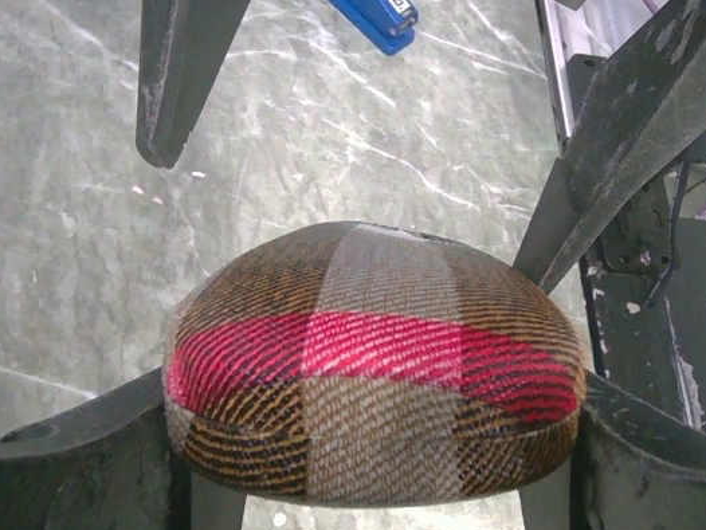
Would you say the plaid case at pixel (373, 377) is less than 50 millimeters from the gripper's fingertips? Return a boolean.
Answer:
False
